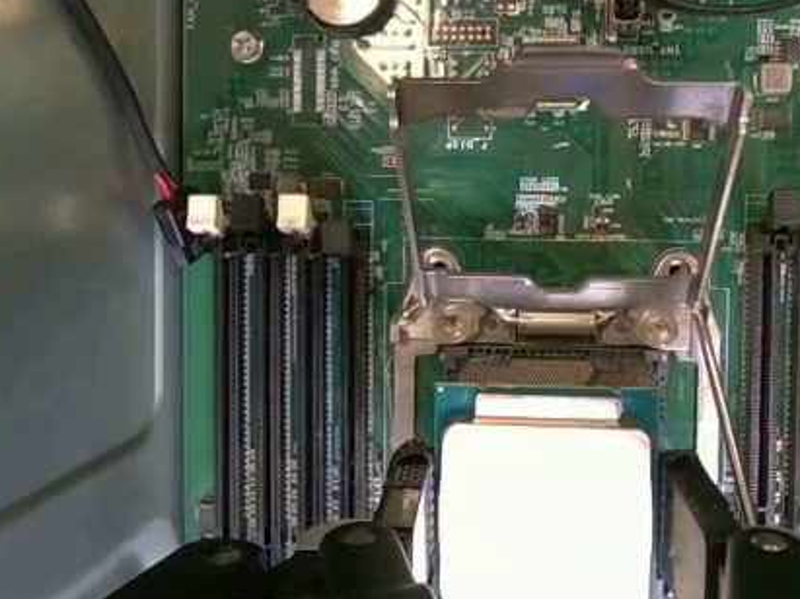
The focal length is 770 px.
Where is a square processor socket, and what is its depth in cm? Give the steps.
Position in the image: (544, 498)
Opposite edges: (438, 527), (653, 527)
Span in pixels = 653 - 438 = 215 px
True span ≈ 3.9 cm
Distance = focal length * true span / span in pixels = 770 * 3.9 / 215 = 14.0 cm
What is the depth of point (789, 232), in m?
0.16
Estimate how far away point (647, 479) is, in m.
0.14
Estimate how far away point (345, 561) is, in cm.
9.6
